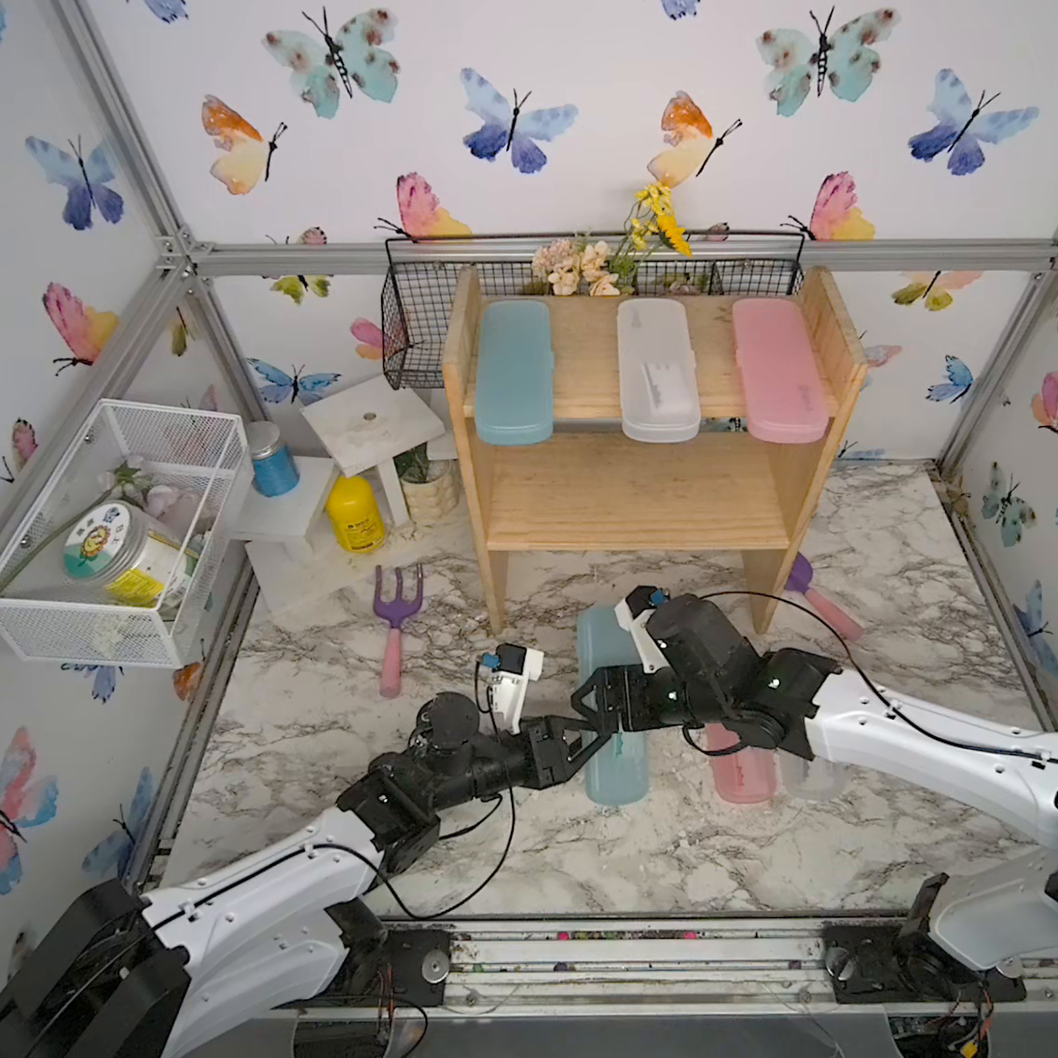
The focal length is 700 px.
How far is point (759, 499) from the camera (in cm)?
90.6
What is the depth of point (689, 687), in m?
0.67
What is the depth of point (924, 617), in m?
1.04
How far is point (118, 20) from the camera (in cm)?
76.5
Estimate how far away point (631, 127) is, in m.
0.87
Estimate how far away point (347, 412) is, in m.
0.98
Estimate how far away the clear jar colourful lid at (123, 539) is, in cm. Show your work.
Edges: (122, 575), (124, 503)
Real span ≈ 6.9 cm
Span in pixels = √((124 − 122)² + (575 − 503)²) = 72 px
Depth = focal length × real span ÷ span in pixels = 700 × 6.9 ÷ 72 = 67.1 cm
